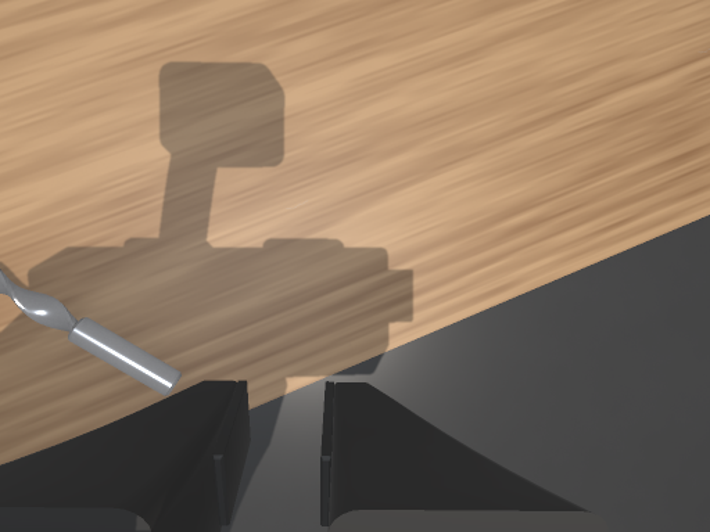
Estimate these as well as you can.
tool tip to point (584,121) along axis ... 17.2 cm
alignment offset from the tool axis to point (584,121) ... 13.2 cm to the right / 3.9 cm up
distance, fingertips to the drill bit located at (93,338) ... 14.6 cm
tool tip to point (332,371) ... 13.9 cm
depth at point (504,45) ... 23.6 cm
